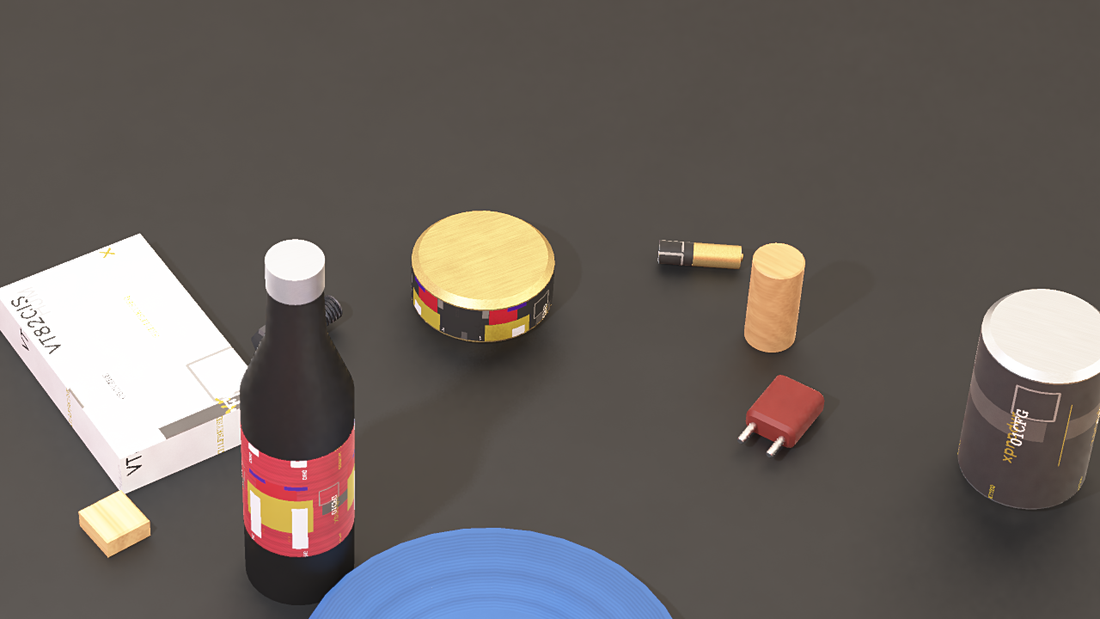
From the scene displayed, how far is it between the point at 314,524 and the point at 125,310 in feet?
0.749

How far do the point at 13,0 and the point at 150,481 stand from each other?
0.444m

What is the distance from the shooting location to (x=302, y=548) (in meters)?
1.736

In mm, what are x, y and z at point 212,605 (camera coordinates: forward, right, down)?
(1765, -184, 161)

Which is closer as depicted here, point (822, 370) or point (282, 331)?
point (282, 331)

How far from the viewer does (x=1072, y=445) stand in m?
1.806

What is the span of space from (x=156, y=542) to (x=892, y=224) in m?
0.513

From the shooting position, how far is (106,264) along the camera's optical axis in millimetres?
1908

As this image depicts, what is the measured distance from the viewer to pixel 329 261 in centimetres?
196.3

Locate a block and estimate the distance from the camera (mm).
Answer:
(114, 524), 1786 mm

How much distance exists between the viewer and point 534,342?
192.1cm

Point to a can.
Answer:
[482,276]

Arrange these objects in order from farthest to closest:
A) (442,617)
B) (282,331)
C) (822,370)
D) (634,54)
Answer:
(634,54), (822,370), (442,617), (282,331)

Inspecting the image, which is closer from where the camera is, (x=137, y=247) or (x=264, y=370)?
(x=264, y=370)

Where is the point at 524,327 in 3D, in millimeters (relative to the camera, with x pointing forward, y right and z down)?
(1917, -15, 11)

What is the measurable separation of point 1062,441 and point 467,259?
36.8 centimetres

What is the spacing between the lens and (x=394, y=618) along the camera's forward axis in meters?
1.753

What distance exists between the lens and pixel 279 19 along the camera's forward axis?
6.973 ft

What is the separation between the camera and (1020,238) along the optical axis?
6.575 feet
